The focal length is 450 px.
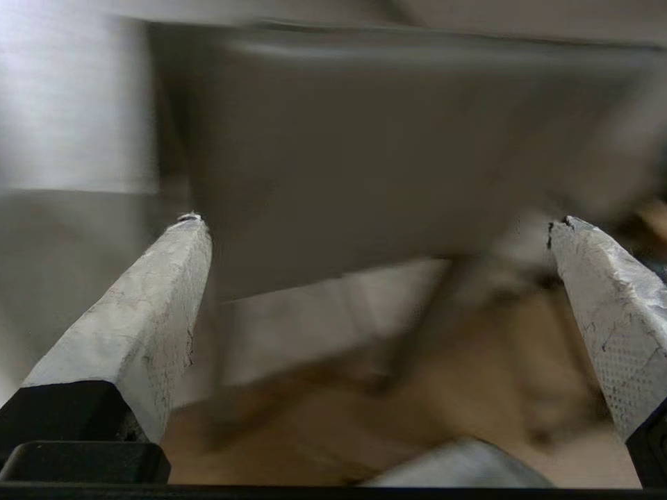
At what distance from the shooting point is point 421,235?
1.443ft

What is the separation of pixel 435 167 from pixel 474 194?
0.080 meters

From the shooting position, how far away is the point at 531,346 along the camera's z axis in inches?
44.38

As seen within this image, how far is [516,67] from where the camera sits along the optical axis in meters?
0.295

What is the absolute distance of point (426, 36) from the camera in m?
0.261

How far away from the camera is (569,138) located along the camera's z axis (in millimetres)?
394

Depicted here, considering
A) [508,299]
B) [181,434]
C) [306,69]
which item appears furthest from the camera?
[508,299]

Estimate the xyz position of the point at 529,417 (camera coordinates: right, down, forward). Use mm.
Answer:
(447, 380, 1005)

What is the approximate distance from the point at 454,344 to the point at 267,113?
3.074ft

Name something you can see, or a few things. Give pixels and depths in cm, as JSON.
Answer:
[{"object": "grey stool", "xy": [398, 145], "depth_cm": 31.5}]

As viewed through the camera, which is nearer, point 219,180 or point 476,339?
point 219,180

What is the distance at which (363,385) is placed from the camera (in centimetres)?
95.7

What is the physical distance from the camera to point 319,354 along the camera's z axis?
0.977 m

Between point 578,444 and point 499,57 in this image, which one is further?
point 578,444

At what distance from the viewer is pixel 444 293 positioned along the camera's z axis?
24.69 inches

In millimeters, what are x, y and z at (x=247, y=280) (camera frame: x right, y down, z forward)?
(-73, 27, 389)

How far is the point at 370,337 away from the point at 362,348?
3.5 centimetres

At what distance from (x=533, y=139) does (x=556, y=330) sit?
0.956 m
